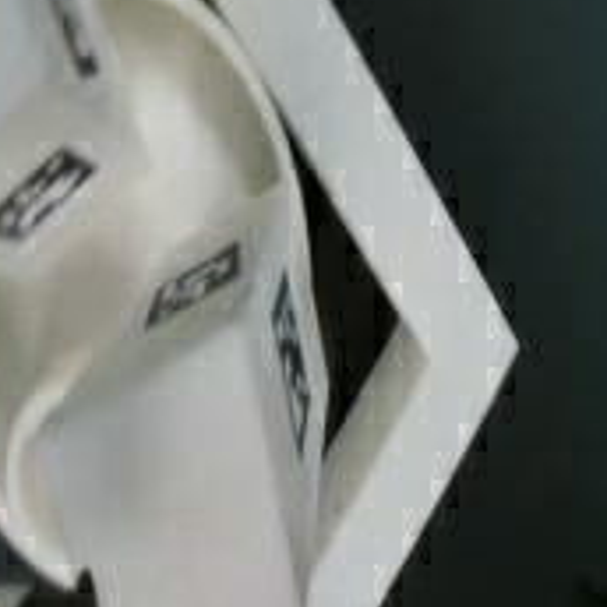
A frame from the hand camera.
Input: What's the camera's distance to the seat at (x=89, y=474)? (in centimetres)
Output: 9.0 centimetres
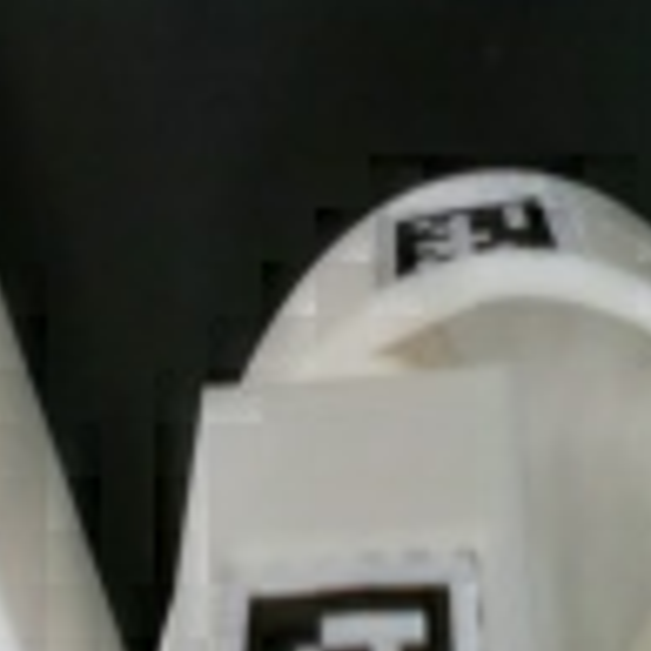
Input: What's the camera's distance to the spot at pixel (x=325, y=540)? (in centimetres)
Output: 9.8 centimetres
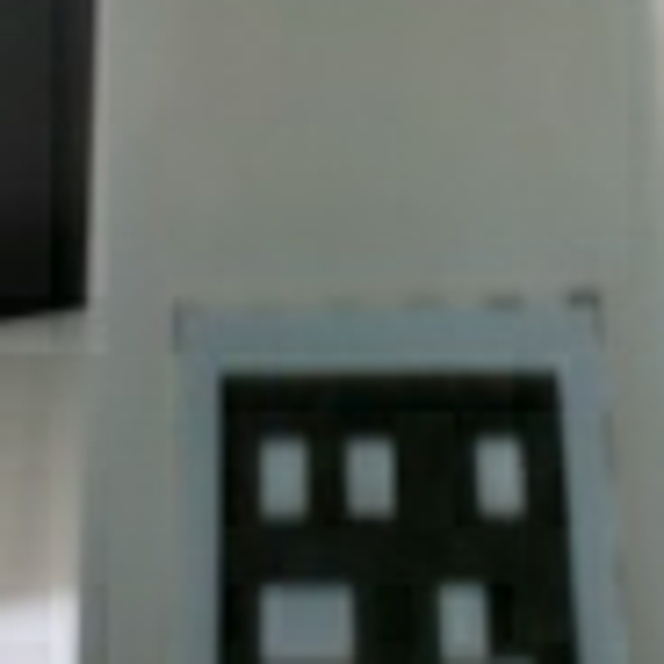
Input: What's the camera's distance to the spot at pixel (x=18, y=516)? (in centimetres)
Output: 14.2 centimetres
